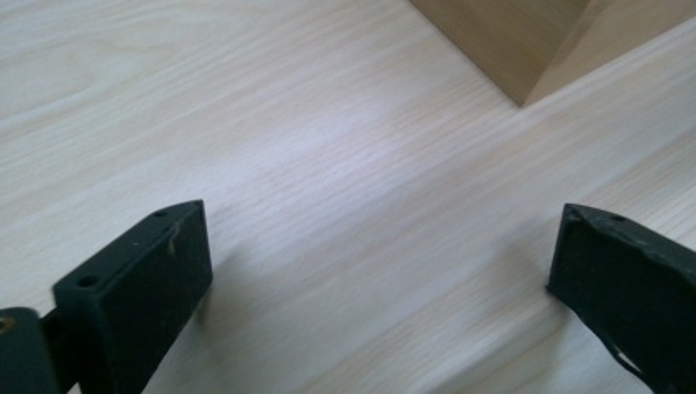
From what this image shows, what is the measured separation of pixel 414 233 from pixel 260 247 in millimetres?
45

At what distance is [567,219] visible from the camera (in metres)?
0.079

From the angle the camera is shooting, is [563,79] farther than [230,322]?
Yes

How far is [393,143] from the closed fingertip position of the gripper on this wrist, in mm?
26

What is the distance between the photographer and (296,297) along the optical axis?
97mm

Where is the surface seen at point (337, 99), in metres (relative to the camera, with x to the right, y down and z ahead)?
(-0.004, -0.035, 0.126)

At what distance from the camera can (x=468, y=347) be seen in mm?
91

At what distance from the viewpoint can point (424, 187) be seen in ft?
0.362

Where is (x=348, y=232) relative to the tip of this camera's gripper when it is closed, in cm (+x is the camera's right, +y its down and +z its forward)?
(-0.9, 0.3, -0.9)

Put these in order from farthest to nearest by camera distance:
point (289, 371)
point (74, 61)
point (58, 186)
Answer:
point (74, 61)
point (58, 186)
point (289, 371)

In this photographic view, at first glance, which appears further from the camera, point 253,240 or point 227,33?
point 227,33

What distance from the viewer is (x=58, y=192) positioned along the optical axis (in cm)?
11.2

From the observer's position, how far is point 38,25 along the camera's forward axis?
0.146 m

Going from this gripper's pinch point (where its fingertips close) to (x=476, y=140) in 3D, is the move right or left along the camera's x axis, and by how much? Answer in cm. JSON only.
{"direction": "right", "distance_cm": 3.3}

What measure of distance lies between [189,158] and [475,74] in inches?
4.11

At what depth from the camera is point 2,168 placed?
0.116 meters

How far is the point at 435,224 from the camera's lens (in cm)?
10.5

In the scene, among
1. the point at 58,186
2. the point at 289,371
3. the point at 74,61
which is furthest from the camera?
the point at 74,61

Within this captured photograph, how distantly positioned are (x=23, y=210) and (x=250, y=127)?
74 mm

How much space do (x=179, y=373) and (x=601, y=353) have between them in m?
0.108

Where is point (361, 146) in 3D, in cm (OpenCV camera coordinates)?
(0.4, -1.7, 11.7)

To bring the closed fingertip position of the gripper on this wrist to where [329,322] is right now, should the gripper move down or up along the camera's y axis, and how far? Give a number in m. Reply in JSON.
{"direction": "down", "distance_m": 0.026}

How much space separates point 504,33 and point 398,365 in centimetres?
10.5

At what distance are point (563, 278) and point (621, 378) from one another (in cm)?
3.0

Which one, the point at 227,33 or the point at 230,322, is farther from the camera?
the point at 227,33

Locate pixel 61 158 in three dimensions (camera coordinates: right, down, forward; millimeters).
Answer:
(-95, -13, 117)

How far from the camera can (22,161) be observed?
117 millimetres
